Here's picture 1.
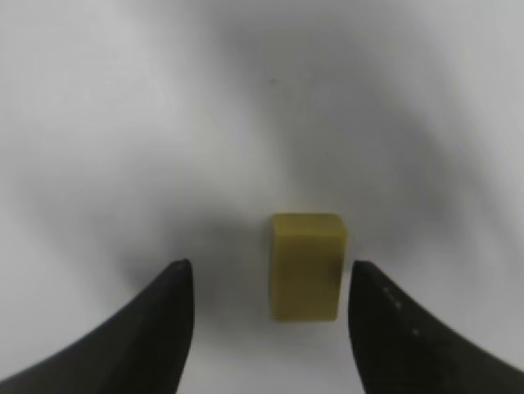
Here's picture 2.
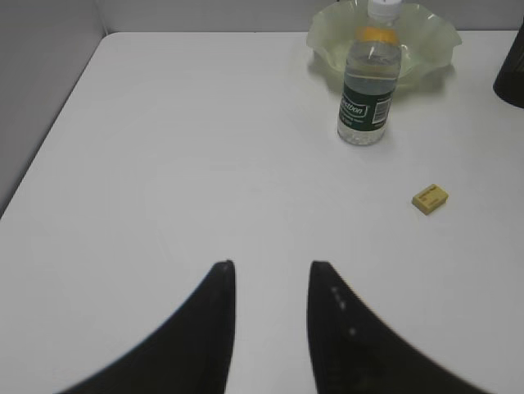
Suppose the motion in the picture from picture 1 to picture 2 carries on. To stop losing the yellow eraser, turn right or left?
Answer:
Right
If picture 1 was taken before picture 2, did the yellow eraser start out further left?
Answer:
Yes
